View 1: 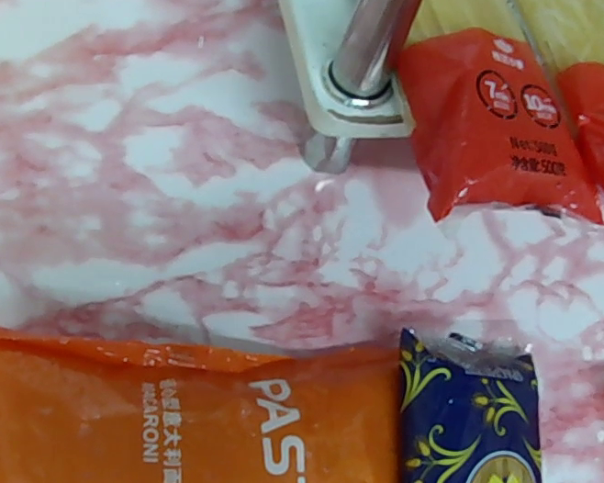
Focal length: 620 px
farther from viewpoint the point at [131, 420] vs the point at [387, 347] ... the point at [387, 347]
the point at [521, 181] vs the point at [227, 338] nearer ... the point at [521, 181]
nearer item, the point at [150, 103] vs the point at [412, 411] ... the point at [412, 411]
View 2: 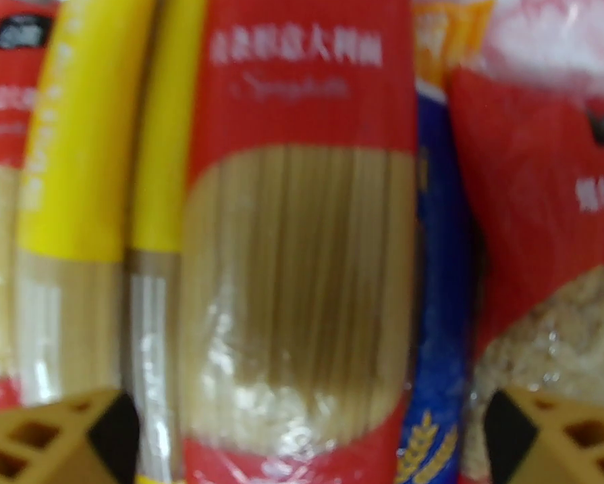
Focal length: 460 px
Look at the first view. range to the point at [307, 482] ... 210 mm
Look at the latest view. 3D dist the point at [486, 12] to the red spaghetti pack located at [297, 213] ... 133 mm
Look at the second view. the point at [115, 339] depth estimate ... 160 mm
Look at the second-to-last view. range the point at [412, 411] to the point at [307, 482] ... 53 mm
